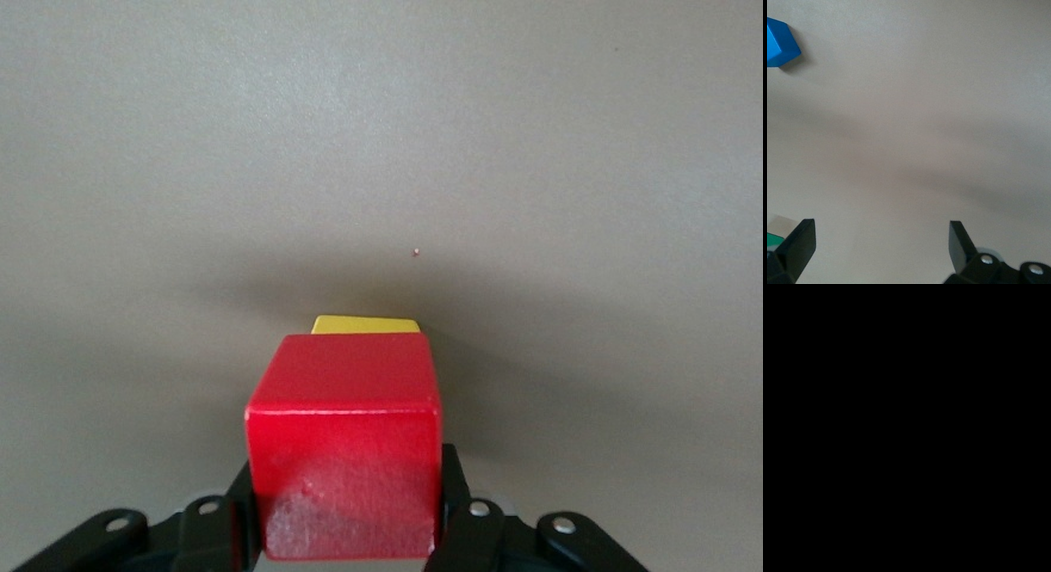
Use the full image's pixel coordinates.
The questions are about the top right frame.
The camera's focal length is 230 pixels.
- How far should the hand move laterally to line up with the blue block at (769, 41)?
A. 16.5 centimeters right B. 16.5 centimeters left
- B
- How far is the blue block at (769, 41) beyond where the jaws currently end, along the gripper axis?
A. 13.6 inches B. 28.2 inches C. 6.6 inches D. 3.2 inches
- C
